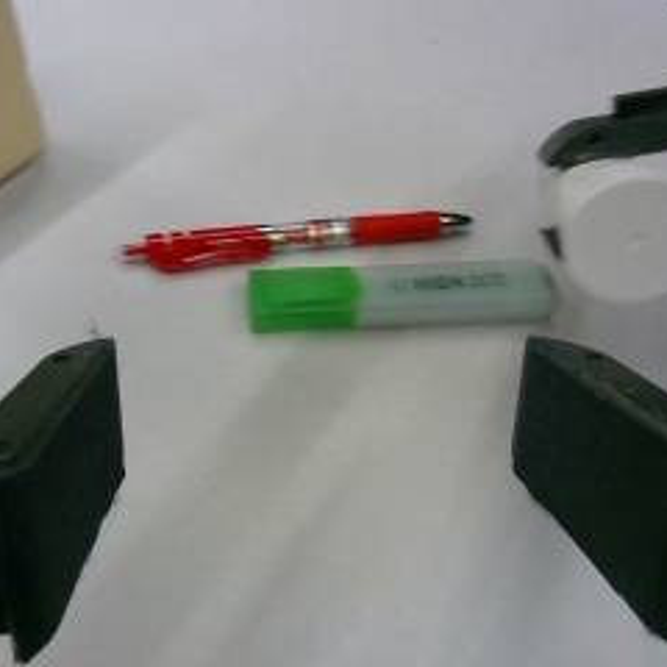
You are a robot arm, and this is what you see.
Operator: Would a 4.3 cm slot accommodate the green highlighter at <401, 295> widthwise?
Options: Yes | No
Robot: Yes
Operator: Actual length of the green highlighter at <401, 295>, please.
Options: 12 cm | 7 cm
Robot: 12 cm
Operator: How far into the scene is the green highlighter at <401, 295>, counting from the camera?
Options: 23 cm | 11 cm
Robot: 23 cm
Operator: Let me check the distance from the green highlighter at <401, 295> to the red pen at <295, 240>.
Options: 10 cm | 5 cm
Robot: 5 cm
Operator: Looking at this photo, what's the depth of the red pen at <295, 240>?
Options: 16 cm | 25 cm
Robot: 25 cm
